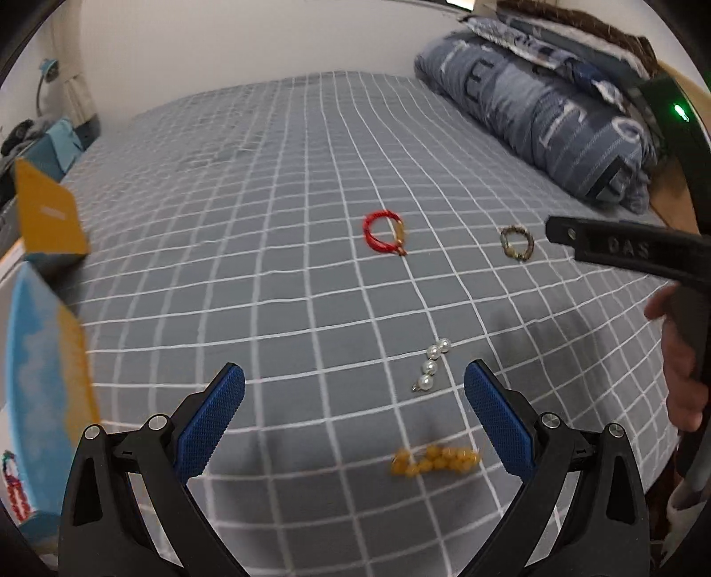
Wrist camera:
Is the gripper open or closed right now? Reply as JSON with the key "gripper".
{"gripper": "open"}
Need the farther of the point at (207, 292) and the point at (375, 356) from the camera.
The point at (207, 292).
What depth does the camera see the point at (267, 96) at?
Roughly 71.0cm.
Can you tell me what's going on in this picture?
A hand-held gripper with two blue-padded fingers is held over a bed with a grey checked sheet, on which a few small pieces of beaded jewellery are laid out, with a pile of bedding at the back.
Is the point at (219, 397) more in the foreground than the grey checked bedspread located at (276, 248)? (Y/N)
Y.
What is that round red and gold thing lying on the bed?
It looks like a bracelet.
